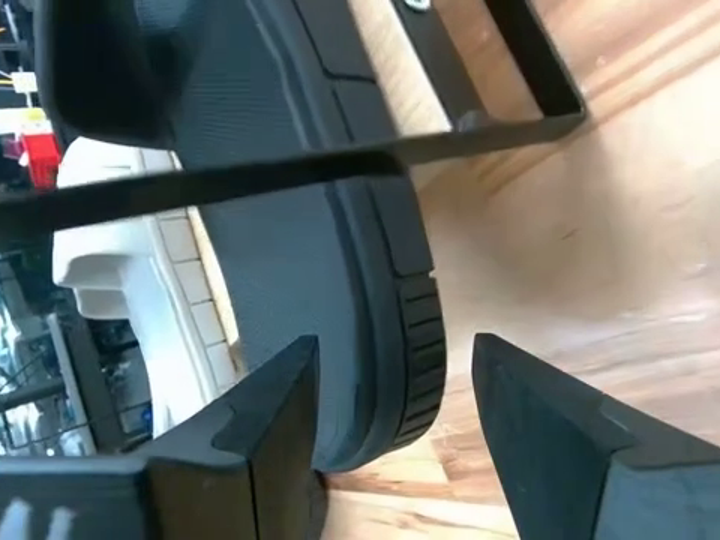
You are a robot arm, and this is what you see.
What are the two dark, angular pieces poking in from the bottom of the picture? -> The gripper's jaws
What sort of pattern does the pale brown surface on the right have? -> Streaky wood grain
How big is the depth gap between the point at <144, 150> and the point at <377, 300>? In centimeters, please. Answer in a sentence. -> It's 18.2 cm farther away.
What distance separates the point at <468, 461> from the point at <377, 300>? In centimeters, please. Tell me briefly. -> Somewhere around 13.5 cm.
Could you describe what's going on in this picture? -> A pair of dark gripper jaws is open above a wooden surface, close to a dark, rounded object that looks like a slipper or clog. A thin black bar crosses the view, and a white moulded object sits to the left. The far left background is dark and cluttered.
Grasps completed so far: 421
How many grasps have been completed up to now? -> So far, 421 grasps have been completed.
